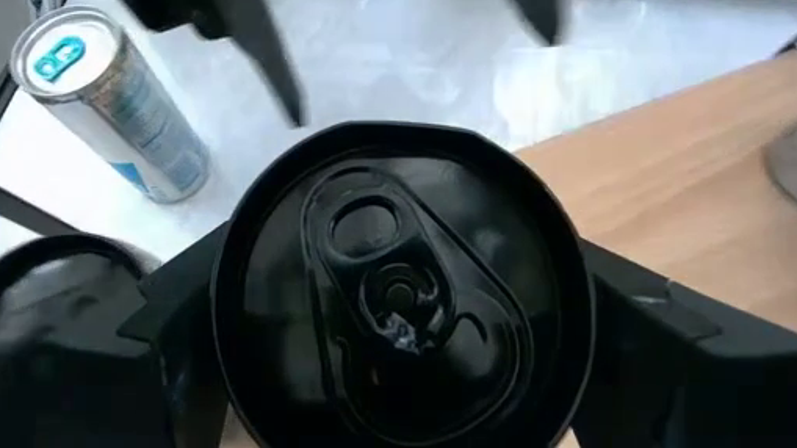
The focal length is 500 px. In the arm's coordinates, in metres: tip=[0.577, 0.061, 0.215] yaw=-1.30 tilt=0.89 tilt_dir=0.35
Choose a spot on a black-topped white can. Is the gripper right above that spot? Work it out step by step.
Black-topped white can: pixel (392, 282)
Where the gripper would land: (378, 251)
Offset right in the picture ≈ 0.001 m
Offset up in the picture ≈ -0.015 m
Picture right, in the arm's axes = (cos(yaw), sin(yaw)) = (cos(-1.30), sin(-1.30)) = (0.267, -0.964)
Picture up, in the arm's axes = (-sin(yaw), cos(yaw)) = (0.964, 0.267)
Move = offset right · picture right + offset up · picture up = 0.001 · (0.267, -0.964) + (-0.015) · (0.964, 0.267) = (-0.014, -0.005) m
Target = tip + move = (0.577, 0.061) + (-0.014, -0.005) = (0.563, 0.056) m
Distance to move = √((-0.014)² + (-0.005)²) = 0.015 m
Lined up (within 0.02 m)? 0.015 < 0.02, so yes
